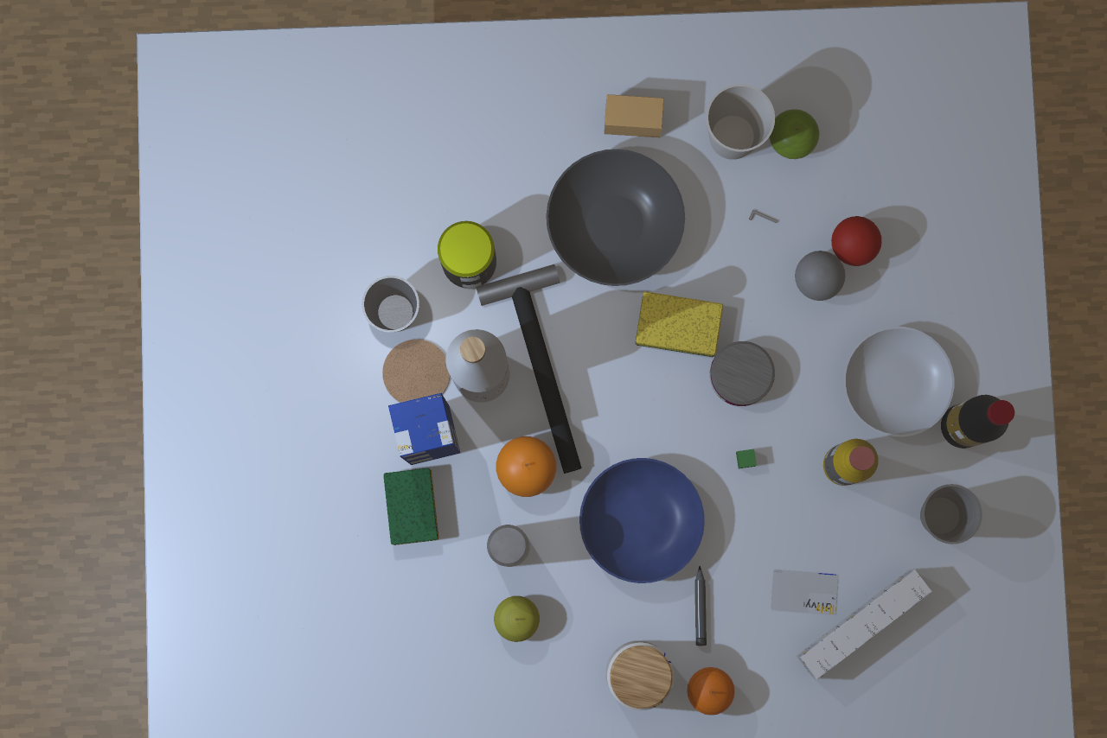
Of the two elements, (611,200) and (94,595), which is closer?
(611,200)

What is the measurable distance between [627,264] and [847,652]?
1.933ft

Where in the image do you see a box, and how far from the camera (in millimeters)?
(864, 623), 2560 millimeters

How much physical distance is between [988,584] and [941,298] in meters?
0.388

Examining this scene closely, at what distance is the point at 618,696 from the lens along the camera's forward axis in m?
2.498

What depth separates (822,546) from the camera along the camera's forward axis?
261.3 centimetres

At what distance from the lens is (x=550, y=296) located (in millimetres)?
2647

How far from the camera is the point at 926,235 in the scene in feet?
8.715

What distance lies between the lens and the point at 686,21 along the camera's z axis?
2.686m

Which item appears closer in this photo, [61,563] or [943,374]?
[943,374]

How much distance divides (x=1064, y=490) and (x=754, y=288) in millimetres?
1126

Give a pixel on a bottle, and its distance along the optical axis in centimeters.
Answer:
[478,365], 238.9 centimeters

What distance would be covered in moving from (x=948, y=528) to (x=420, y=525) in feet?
2.298

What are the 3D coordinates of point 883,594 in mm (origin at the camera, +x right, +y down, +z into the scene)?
(431, 295, 2564)

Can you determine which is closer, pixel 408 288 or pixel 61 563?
pixel 408 288

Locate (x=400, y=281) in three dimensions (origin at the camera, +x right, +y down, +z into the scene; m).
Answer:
(-0.200, -0.115, 2.569)

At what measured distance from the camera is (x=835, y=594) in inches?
102.60

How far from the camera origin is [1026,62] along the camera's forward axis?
268.1 centimetres

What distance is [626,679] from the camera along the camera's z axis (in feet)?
8.203
